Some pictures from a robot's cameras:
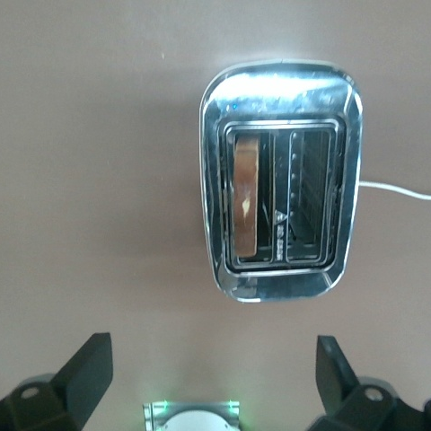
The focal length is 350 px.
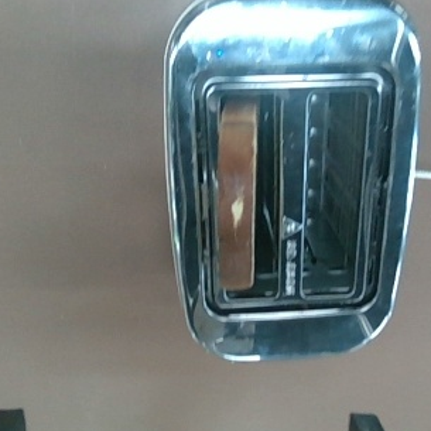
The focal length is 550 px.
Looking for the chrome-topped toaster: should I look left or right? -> right
